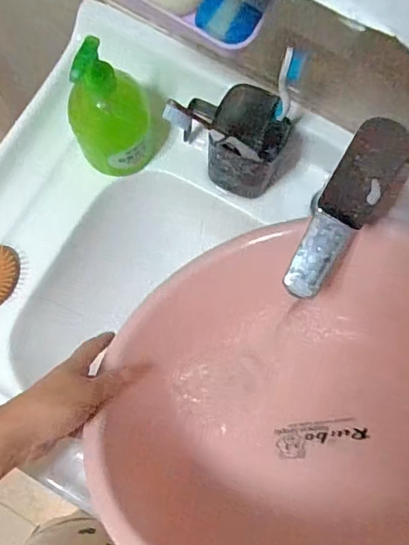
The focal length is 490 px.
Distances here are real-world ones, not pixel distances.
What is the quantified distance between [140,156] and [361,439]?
369 millimetres

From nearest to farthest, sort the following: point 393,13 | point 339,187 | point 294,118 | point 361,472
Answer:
point 393,13 → point 339,187 → point 361,472 → point 294,118

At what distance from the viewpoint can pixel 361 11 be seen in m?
0.24

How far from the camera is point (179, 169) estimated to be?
560 mm

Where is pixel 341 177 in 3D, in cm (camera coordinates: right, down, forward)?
(10.0, -6.9, 36.6)

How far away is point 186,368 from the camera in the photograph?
50.5 cm

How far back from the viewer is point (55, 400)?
0.37 metres

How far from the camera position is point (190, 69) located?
57.1 cm

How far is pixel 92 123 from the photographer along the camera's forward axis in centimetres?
49.7

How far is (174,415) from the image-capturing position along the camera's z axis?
49.8 centimetres

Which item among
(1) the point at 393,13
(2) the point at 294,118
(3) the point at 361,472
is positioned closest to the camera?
(1) the point at 393,13

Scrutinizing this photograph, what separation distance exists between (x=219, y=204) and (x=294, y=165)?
0.306 feet

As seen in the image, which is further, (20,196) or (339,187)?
(20,196)

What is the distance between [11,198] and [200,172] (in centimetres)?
21.2

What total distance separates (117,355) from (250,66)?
13.53 inches

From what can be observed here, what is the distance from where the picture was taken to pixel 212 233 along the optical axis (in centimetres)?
57.7

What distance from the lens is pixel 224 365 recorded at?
50.8cm

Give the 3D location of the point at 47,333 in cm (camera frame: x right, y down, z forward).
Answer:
(-17.7, 6.9, 53.6)

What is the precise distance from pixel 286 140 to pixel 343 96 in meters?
0.07

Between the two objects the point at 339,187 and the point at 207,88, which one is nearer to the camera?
the point at 339,187

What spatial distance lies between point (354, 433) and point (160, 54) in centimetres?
45.9

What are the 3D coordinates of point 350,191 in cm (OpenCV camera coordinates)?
(10.6, -5.8, 36.1)

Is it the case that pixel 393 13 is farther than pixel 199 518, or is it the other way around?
pixel 199 518
